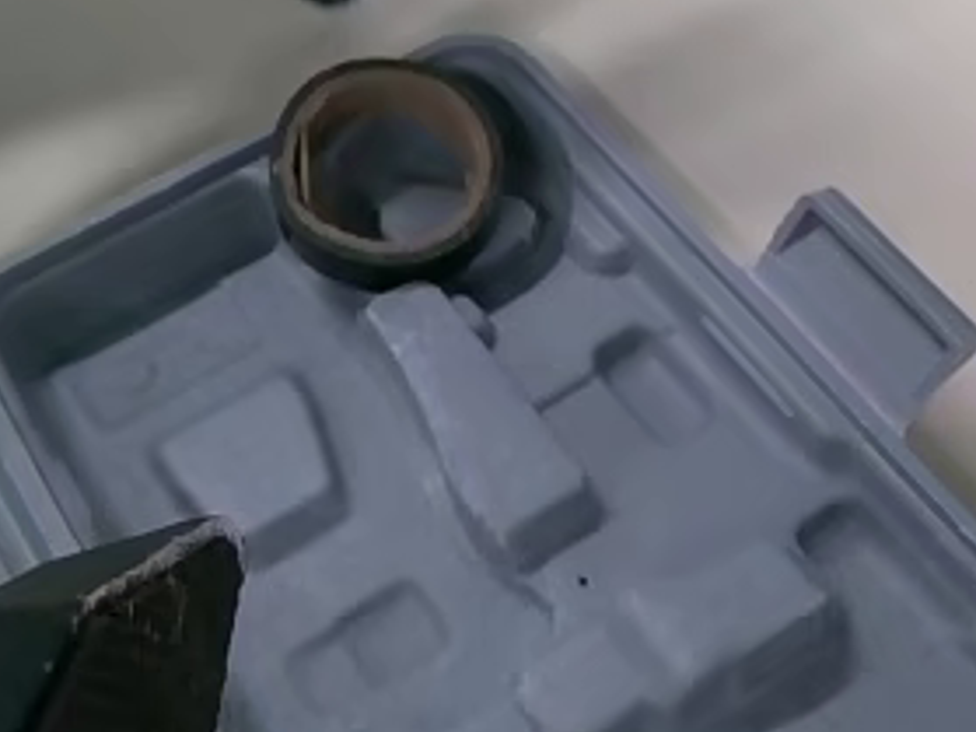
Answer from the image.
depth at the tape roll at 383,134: 0.26m
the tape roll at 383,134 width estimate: 0.04m
